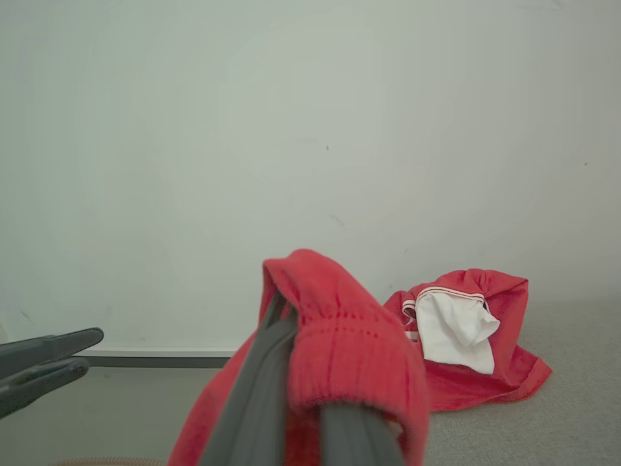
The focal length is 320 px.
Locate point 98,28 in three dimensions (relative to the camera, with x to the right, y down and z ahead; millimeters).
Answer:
(-421, -405, 635)

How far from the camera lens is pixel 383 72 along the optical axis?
0.621 m

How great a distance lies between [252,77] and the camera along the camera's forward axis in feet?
2.110

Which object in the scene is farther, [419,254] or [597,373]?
[419,254]

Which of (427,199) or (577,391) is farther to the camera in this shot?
(427,199)

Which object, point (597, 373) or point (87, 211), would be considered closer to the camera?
point (597, 373)

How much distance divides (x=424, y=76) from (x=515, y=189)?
11.76 inches

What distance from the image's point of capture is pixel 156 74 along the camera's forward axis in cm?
65.5

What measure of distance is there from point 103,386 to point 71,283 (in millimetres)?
312

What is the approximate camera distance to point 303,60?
0.627m

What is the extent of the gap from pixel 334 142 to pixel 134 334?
29.06 inches

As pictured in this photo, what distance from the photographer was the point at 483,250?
2.316 ft

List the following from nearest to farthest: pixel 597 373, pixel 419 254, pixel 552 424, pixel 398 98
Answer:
1. pixel 552 424
2. pixel 597 373
3. pixel 398 98
4. pixel 419 254

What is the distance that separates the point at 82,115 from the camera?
69.1 cm

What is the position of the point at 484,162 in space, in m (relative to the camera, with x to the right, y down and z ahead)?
(0.353, -0.142, 0.652)

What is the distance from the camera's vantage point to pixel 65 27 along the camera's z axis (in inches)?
25.11

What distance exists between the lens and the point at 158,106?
674 mm

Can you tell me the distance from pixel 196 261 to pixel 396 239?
0.480 m

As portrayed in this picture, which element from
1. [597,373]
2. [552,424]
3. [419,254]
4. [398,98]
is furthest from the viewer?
[419,254]

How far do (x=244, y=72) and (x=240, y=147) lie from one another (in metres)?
0.143

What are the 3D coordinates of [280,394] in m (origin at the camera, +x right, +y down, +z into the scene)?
(-0.006, 0.032, 0.061)

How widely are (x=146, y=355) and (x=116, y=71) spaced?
28.07 inches

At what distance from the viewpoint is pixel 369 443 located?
49 mm
